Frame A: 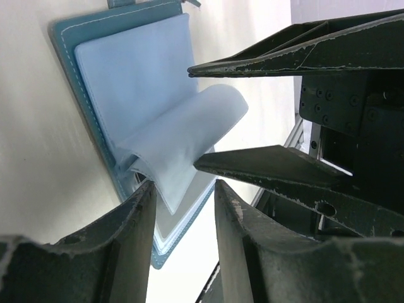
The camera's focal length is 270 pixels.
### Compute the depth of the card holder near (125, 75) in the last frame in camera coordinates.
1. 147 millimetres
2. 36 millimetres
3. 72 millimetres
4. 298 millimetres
1

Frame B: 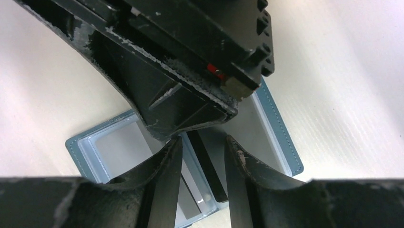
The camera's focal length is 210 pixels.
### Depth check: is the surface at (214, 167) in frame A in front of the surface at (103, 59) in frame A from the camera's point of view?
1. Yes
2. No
2

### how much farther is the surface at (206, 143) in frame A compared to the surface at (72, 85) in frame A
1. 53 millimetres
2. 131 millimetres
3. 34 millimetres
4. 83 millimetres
1

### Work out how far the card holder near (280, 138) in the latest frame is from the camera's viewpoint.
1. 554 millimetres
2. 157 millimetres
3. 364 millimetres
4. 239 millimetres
2

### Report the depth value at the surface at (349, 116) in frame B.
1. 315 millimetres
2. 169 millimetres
2

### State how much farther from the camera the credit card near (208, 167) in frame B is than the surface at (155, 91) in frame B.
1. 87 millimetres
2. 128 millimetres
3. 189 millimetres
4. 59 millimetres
4

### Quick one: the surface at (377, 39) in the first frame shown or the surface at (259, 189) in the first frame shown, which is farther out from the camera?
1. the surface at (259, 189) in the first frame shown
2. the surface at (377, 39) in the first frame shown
1

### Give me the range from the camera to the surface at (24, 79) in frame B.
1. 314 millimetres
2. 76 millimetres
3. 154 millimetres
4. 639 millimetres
3

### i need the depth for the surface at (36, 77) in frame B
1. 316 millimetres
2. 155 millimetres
2

